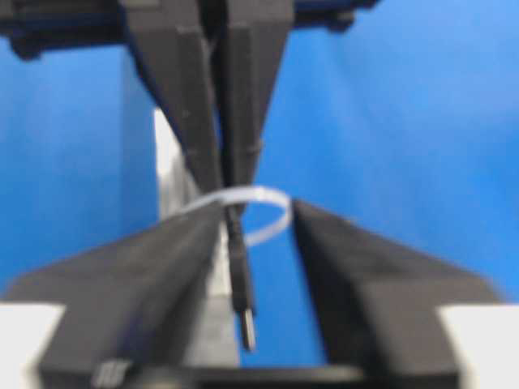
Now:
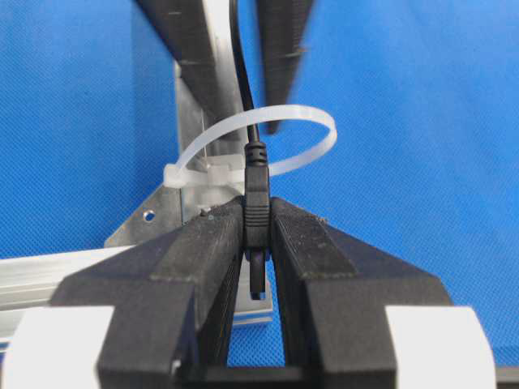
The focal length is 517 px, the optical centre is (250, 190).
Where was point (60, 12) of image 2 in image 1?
[62, 105]
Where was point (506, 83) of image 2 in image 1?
[442, 172]
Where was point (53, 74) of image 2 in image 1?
[52, 157]
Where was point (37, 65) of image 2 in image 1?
[39, 149]
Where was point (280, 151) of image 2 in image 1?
[248, 226]
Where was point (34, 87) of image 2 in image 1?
[35, 168]
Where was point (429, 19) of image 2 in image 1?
[377, 119]
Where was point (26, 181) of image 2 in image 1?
[23, 248]
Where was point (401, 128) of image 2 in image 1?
[352, 209]
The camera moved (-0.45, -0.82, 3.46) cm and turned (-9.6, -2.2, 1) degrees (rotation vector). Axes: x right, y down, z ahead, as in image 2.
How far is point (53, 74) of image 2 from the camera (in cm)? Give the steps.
Match in image 1: (52, 157)
Lens distortion: small
With the camera's turn undone = (52, 157) rotated by (9.6, 2.2, -1) degrees = (69, 73)
Shift in x = 69 - 53 = 16 px
Pixels from centre = 69 - 250 = -181 px
Depth = (focal length * move right - pixels from centre * move ahead) / shift = (517 * (-0.45) - (-181) * 3.46) / 16 = (-232.65 - (-626.26)) / 16 = 393.61 / 16 = 24.6 cm
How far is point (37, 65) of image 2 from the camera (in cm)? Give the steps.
Match in image 1: (39, 149)
Lens distortion: small
With the camera's turn undone = (39, 149) rotated by (9.6, 2.2, -1) degrees = (55, 65)
Shift in x = 55 - 37 = 18 px
Pixels from centre = 55 - 250 = -195 px
Depth = (focal length * move right - pixels from centre * move ahead) / shift = (517 * (-0.45) - (-195) * 3.46) / 18 = (-232.65 - (-674.7)) / 18 = 442.05 / 18 = 24.6 cm
